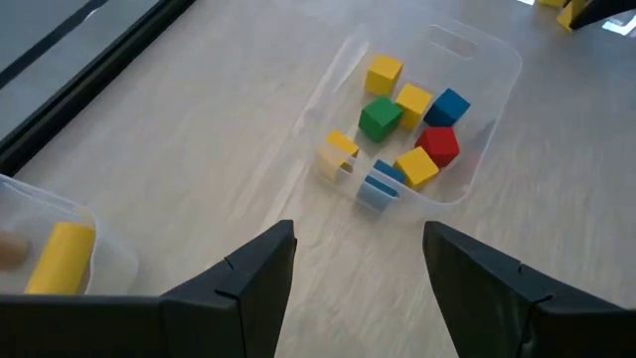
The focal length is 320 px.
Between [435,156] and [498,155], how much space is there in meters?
0.09

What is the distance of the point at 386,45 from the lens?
1.332ft

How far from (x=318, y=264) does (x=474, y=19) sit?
39.8cm

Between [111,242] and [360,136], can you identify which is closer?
[111,242]

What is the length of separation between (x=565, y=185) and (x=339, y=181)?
0.793ft

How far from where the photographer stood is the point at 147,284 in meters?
0.27

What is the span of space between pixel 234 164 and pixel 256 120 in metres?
0.06

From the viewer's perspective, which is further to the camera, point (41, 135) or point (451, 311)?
point (41, 135)

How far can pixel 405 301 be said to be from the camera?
273 mm

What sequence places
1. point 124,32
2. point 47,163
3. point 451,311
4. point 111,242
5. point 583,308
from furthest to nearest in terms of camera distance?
point 124,32 > point 47,163 > point 111,242 > point 451,311 > point 583,308

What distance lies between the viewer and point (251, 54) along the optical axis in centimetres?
38.4

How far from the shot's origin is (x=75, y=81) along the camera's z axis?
331 millimetres

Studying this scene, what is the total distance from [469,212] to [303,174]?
16.7cm

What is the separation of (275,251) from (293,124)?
0.27m

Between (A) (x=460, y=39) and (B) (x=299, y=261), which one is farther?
(A) (x=460, y=39)

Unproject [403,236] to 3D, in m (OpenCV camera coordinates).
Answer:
(0.077, 0.050, 0.298)

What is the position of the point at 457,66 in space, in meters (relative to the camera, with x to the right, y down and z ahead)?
(0.149, -0.127, 0.348)

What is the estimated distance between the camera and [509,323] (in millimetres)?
63

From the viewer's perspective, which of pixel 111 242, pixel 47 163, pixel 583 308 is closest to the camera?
pixel 583 308

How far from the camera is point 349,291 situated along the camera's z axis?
27.4 centimetres

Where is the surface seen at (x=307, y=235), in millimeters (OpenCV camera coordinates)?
(-12, 48, 293)

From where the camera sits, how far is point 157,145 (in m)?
0.32

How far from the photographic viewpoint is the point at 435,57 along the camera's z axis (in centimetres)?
35.6
